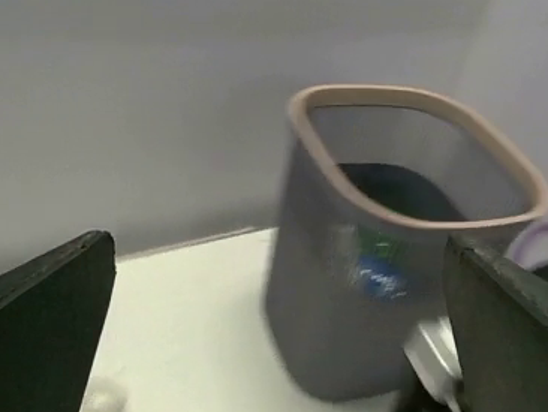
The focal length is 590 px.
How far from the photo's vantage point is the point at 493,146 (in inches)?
26.64

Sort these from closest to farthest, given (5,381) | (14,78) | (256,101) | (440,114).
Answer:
1. (5,381)
2. (14,78)
3. (440,114)
4. (256,101)

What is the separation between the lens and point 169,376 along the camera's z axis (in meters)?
0.678

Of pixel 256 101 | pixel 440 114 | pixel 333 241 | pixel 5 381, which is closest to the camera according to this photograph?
pixel 5 381

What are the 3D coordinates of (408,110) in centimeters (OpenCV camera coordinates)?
(17.2, -12.3, 74.4)

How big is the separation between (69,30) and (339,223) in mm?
350

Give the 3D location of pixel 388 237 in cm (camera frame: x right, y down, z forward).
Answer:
(10.7, 2.9, 54.6)

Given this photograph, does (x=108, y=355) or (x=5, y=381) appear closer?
(x=5, y=381)

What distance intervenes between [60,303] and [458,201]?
677 mm

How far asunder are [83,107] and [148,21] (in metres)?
0.127

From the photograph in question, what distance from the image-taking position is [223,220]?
0.931 m

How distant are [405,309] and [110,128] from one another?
0.409 meters

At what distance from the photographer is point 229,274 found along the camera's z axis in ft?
2.680

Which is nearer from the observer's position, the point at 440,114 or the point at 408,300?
the point at 408,300

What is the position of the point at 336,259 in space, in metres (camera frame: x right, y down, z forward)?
(0.063, 0.054, 0.590)

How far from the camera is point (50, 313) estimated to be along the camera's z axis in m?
0.115

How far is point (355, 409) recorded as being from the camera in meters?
0.695

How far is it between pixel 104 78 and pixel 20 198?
0.185 metres

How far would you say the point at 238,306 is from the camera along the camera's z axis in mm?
778

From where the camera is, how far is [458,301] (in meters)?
0.134

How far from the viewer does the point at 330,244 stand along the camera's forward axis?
1.930 feet

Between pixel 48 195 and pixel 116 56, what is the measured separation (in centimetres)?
20.3

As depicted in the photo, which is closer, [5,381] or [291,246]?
[5,381]
